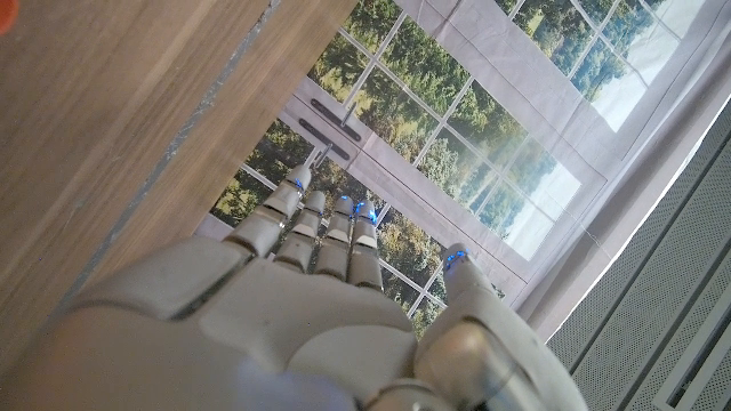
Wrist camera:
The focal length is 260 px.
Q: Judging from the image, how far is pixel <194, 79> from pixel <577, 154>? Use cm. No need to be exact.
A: 80 centimetres
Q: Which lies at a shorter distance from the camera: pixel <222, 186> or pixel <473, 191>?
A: Pixel <222, 186>
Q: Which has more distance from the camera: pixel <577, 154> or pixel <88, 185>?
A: Pixel <577, 154>
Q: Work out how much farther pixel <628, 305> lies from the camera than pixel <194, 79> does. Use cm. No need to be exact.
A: 93 centimetres
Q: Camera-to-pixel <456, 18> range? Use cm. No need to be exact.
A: 56 centimetres
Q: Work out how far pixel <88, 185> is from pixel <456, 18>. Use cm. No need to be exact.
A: 66 centimetres
